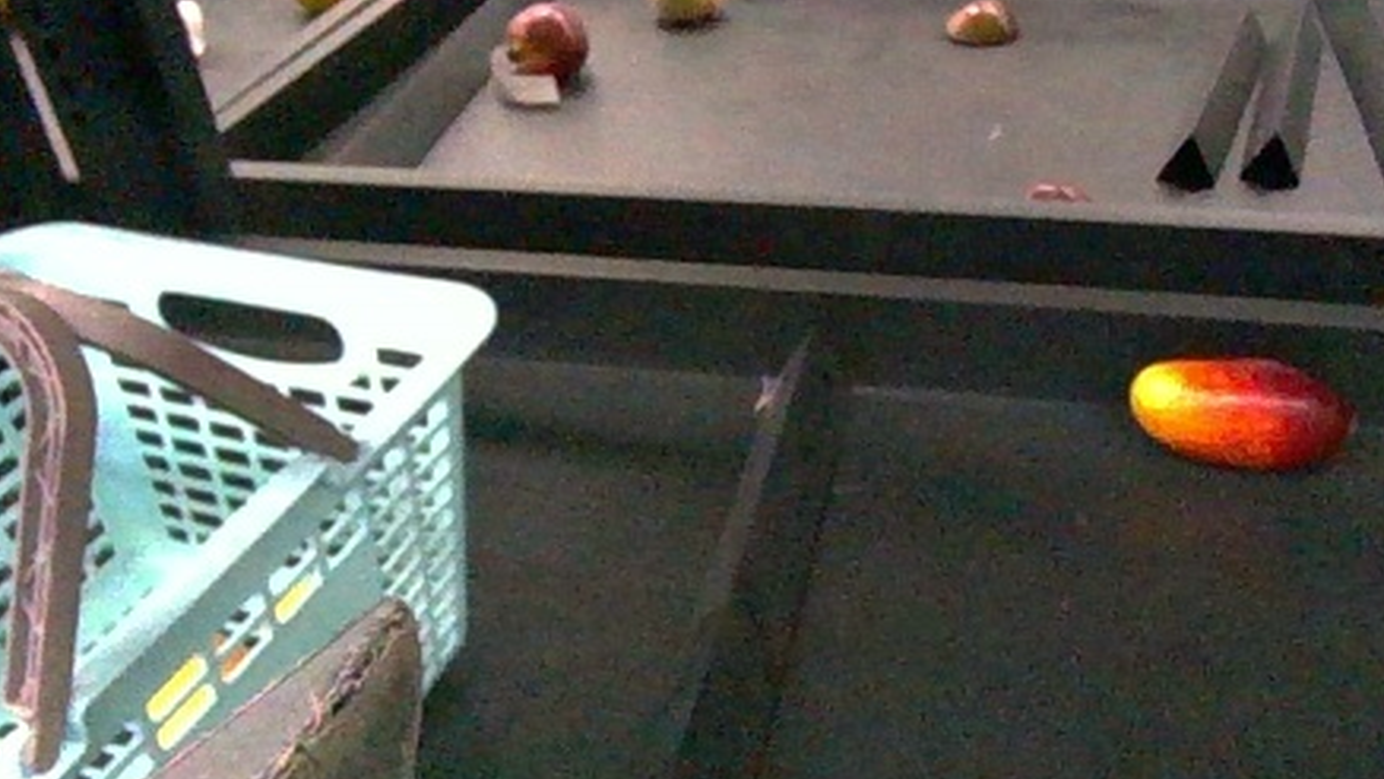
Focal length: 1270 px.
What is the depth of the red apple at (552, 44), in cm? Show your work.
Real span ~ 7.9 cm
Edge pixels: (508, 44), (587, 44)
Span in pixels = 587 - 508 = 79 px
Depth = focal length * real span / span in pixels = 1270 * 7.9 / 79 = 127.0 cm
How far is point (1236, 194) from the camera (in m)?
1.05
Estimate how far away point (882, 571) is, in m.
0.69
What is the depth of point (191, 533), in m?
0.67
